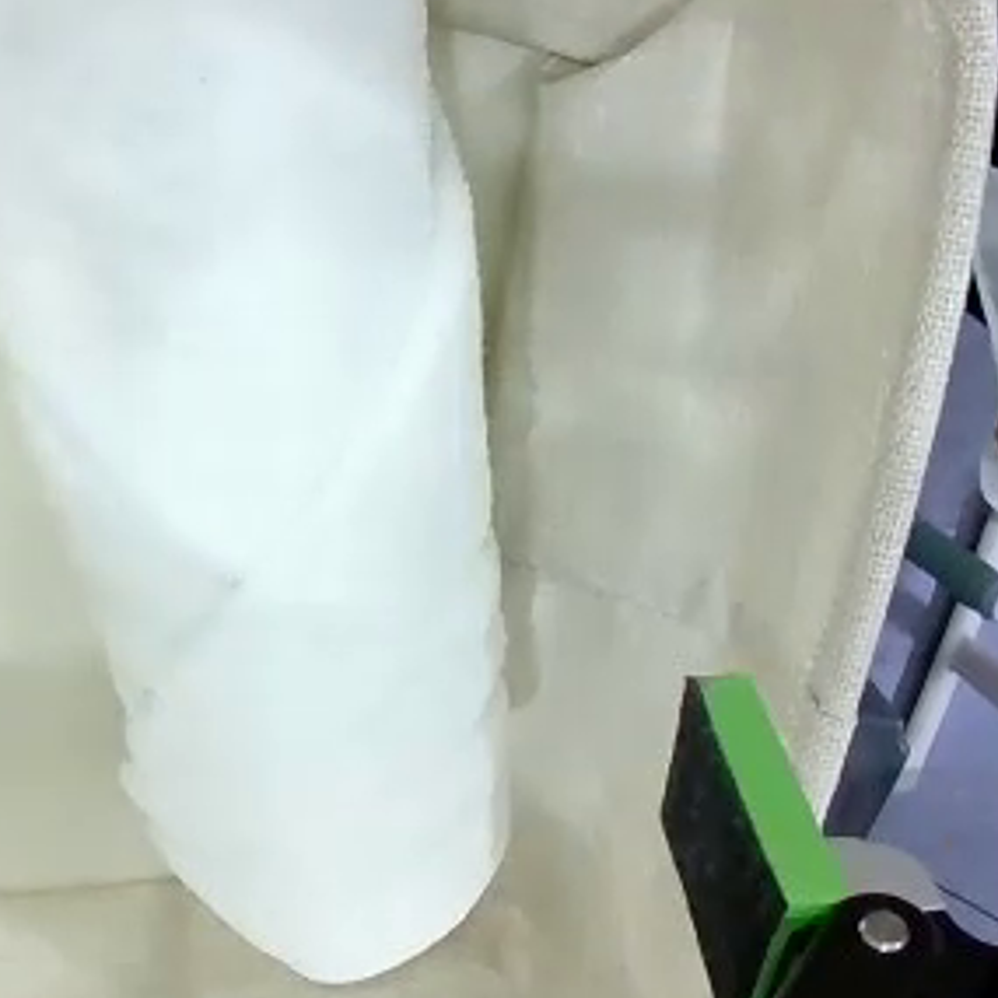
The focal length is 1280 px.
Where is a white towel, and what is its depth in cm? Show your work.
Position in the image: (250, 411)
Opposite edges: (31, 454), (482, 366)
Span in pixels = √((482 − 31)² + (454 − 366)²) = 460 px
Physical span ≈ 7.7 cm
Distance from the camera = focal length × physical span / span in pixels = 1280 × 7.7 / 460 = 21.4 cm
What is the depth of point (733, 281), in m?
0.239
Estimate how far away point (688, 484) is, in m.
0.253
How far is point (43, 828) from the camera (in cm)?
30.5
